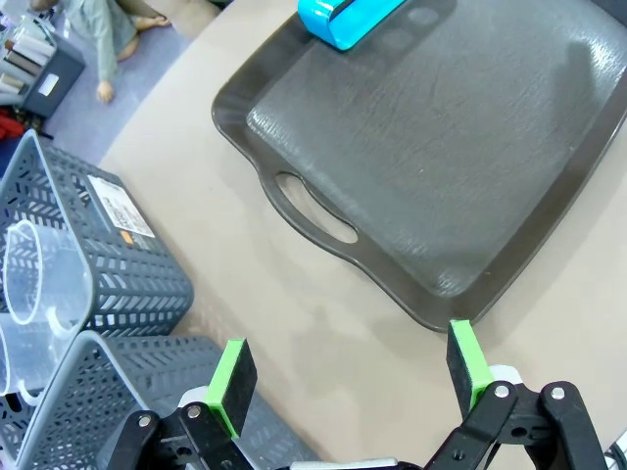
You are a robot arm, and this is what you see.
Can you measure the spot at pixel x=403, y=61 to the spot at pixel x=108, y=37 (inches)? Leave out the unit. 78.0
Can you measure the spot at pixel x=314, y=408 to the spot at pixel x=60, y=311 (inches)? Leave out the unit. 9.4
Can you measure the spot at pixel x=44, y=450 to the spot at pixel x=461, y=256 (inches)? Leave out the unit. 17.1
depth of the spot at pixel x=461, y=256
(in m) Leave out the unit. 0.247
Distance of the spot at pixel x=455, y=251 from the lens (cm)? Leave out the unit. 24.9
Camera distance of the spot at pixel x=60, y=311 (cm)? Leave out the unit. 25.4
